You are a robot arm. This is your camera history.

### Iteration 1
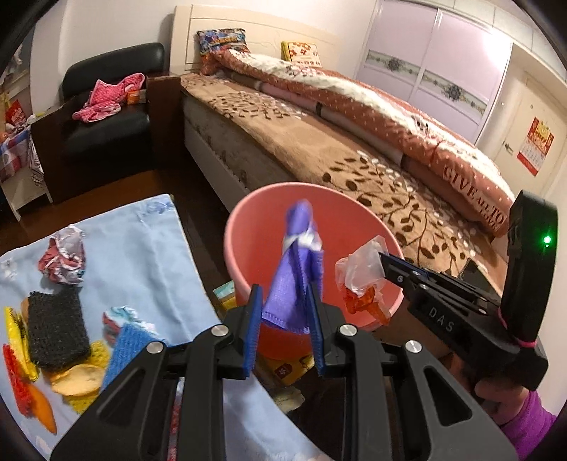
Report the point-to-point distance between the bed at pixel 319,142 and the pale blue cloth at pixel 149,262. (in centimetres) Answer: 44.0 cm
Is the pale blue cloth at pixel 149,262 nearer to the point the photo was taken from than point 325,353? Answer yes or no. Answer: no
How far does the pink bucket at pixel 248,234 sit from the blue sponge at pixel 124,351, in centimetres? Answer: 20.1 cm

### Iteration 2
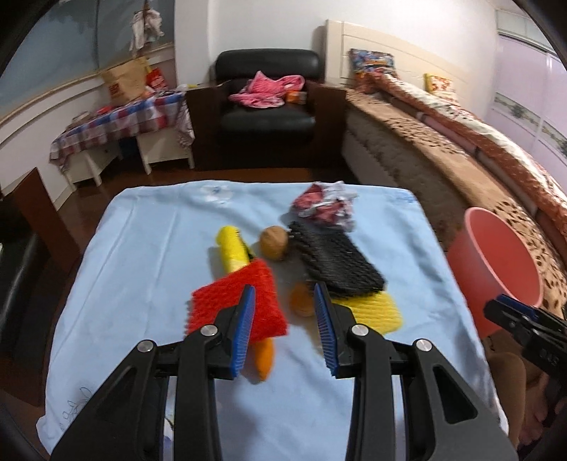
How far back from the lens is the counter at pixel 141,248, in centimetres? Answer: 24.1 cm

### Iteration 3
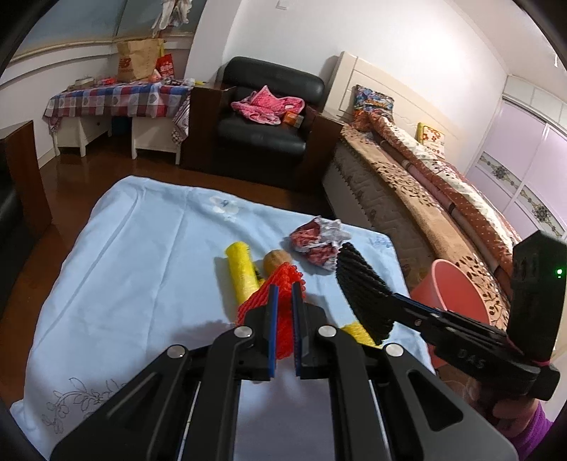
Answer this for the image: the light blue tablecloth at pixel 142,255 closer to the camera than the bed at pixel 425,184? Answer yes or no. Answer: yes
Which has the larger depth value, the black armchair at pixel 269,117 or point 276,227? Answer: the black armchair at pixel 269,117
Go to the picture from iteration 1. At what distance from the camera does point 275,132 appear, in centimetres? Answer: 50.6 cm
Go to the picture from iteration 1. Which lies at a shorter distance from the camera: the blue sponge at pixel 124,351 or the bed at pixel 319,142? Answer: the blue sponge
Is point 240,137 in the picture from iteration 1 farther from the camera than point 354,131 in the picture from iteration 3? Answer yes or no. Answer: no
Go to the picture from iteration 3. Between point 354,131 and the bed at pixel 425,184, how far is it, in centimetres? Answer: 70.5 cm
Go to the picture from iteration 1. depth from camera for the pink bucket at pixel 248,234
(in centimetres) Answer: 27.8 cm
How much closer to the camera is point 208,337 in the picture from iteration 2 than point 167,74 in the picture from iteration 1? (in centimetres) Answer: 99.3 cm
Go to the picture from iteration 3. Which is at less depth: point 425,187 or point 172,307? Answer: point 172,307
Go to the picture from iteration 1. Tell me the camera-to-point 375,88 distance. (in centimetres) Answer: 147.0 cm
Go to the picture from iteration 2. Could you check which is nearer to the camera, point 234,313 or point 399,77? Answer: point 234,313
